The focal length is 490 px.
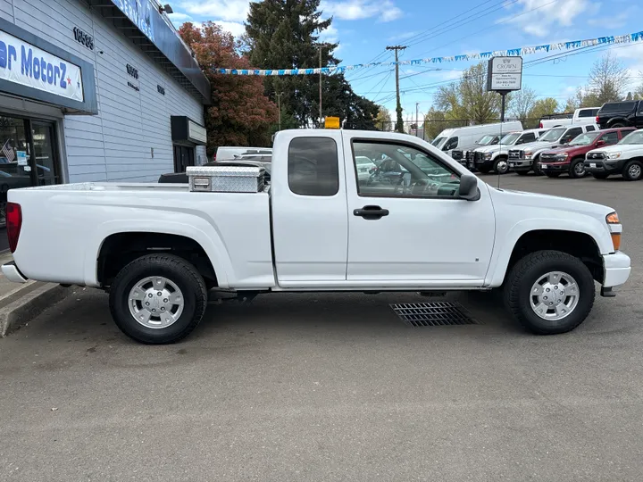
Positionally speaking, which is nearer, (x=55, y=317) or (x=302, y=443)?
(x=302, y=443)

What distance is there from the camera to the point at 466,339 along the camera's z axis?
4598 mm

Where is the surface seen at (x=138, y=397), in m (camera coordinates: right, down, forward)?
(-1.30, 1.12, 3.50)

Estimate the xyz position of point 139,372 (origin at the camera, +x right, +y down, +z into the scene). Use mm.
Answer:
(-1443, 1046, 3902)

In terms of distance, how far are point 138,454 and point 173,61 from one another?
47.4 feet

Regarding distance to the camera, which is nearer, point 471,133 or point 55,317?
point 55,317

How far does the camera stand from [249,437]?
3.00 m

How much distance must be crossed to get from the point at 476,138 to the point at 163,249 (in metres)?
27.4

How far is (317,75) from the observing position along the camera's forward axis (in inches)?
2207

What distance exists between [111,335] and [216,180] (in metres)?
1.85

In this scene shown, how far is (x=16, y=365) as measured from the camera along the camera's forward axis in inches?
159

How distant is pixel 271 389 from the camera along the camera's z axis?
11.9 feet

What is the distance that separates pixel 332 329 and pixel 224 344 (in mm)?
1070

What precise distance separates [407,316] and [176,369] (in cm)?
249

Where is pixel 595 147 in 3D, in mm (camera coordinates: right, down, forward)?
(11182, -3813, 20078)

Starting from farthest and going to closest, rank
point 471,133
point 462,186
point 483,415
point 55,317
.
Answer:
point 471,133 > point 55,317 > point 462,186 > point 483,415

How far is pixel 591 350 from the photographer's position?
169 inches

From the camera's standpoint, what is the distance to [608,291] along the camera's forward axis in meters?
4.69

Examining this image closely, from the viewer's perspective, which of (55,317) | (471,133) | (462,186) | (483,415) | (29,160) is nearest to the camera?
(483,415)

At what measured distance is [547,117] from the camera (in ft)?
137

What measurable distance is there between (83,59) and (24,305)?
6534mm

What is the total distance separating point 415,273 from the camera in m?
4.53

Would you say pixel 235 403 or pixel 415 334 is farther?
pixel 415 334
